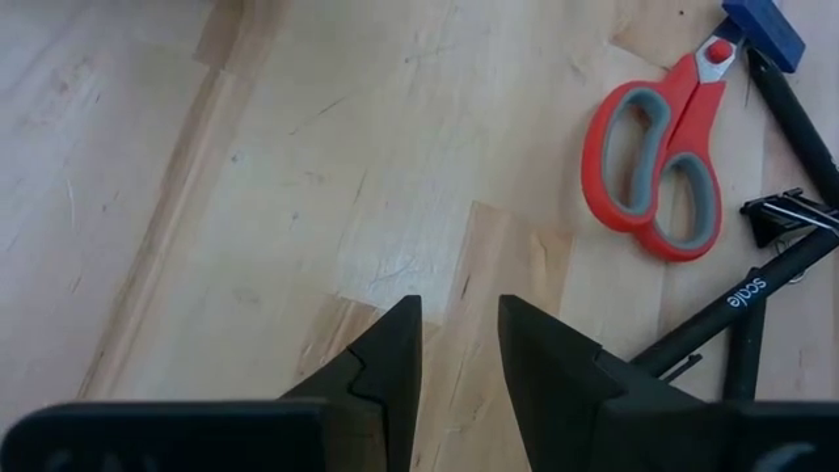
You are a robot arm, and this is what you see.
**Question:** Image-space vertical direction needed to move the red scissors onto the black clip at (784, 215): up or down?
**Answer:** Down.

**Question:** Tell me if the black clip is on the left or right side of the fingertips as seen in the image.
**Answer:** Right.

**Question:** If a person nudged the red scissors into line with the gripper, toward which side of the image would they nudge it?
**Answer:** Left.

